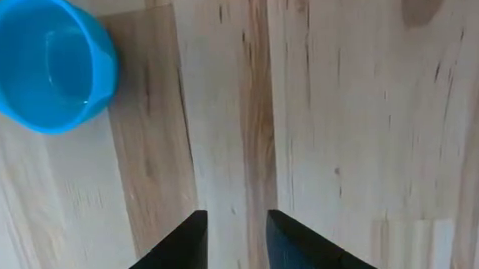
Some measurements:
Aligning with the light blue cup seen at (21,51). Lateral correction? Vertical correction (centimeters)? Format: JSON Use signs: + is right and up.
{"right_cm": -10.3, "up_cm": 5.6}
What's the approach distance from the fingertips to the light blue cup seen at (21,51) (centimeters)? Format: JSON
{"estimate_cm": 7.0}
